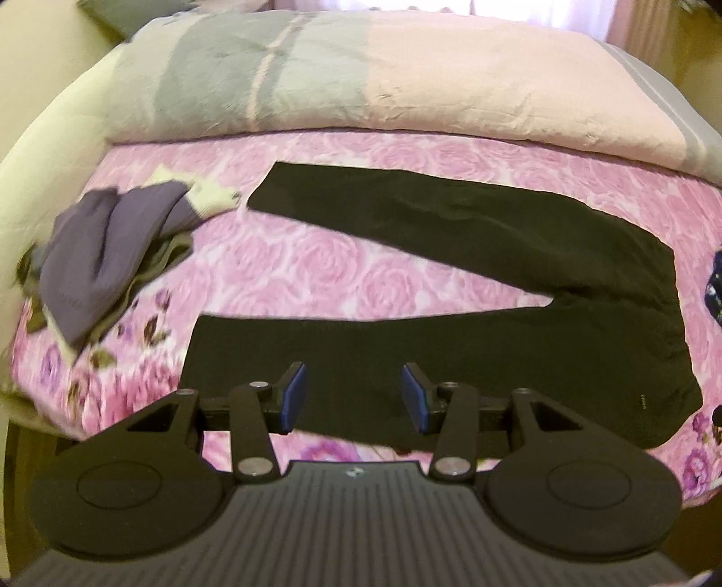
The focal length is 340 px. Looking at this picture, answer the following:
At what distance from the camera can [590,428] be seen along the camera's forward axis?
2.45 inches

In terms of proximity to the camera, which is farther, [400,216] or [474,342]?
[400,216]

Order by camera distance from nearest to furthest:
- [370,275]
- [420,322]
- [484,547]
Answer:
[484,547], [420,322], [370,275]

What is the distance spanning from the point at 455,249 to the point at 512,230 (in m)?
0.11

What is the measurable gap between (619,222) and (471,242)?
1.075 ft

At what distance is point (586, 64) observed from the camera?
2.187 ft

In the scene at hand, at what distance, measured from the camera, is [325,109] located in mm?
670

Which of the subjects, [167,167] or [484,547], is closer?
[484,547]

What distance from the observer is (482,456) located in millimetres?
357

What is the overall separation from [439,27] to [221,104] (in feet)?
2.28

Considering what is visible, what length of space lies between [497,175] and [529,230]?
15.7 centimetres

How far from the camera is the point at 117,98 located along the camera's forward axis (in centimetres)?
72.6

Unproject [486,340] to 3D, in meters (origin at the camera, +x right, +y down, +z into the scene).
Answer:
(0.182, 0.074, 0.434)

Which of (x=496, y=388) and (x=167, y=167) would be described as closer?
(x=496, y=388)

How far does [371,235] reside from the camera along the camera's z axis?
55.9 centimetres

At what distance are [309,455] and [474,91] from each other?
0.76 metres

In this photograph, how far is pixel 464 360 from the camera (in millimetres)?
426

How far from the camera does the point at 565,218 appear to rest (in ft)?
1.68

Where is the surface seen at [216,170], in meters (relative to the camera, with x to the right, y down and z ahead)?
(-0.325, -0.273, 0.702)

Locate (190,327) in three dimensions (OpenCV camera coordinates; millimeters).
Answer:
(-274, 66, 506)

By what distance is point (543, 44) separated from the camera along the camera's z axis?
0.72m

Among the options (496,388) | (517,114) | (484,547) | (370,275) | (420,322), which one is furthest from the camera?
(517,114)

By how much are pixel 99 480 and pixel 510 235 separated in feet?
1.89
